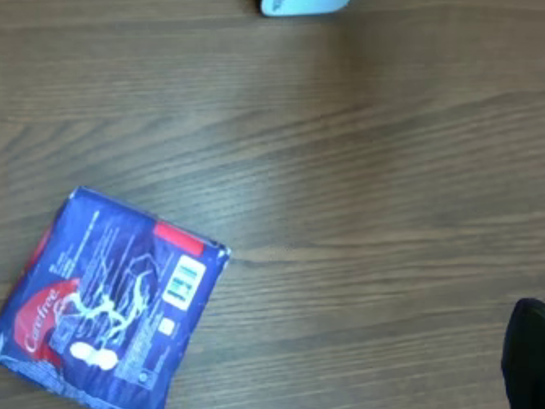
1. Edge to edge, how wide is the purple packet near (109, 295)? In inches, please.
Roughly 4.7 inches.
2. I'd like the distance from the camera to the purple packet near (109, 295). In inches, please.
Roughly 13.5 inches.
